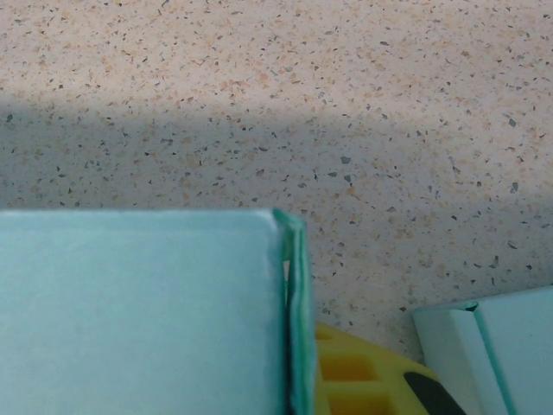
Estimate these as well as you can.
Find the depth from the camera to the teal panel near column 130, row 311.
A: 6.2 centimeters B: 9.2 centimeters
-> A: 6.2 centimeters
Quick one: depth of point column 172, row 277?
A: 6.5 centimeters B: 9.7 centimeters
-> A: 6.5 centimeters
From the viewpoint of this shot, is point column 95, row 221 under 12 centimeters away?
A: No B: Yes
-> B: Yes
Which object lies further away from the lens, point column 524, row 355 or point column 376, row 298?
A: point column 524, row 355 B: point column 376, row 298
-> B: point column 376, row 298
